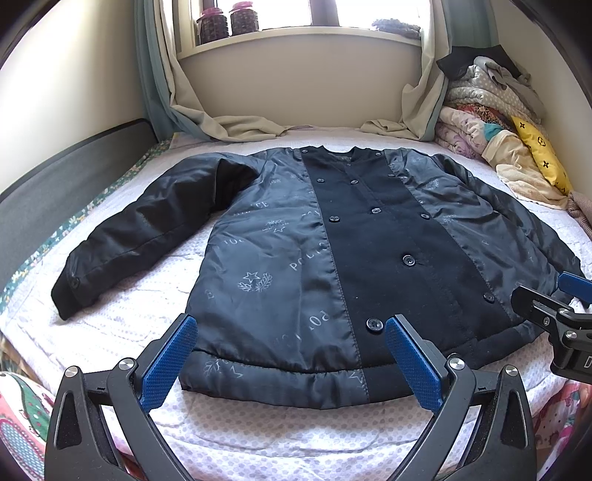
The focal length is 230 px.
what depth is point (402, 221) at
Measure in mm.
278 millimetres
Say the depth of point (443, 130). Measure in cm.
68.4 centimetres
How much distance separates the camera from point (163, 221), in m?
0.274 metres
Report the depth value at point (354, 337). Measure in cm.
15.6 centimetres
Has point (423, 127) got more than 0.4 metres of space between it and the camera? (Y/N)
Y
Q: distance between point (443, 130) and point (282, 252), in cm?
93.8 centimetres
